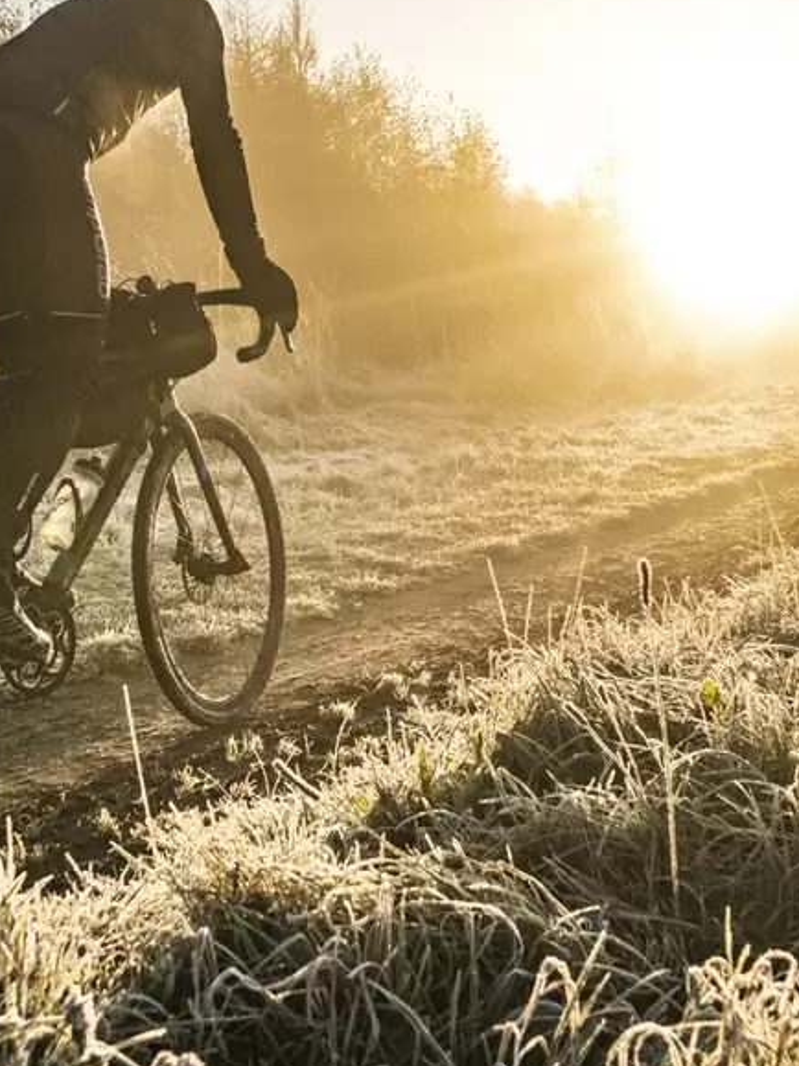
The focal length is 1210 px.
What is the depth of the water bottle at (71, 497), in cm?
355.3
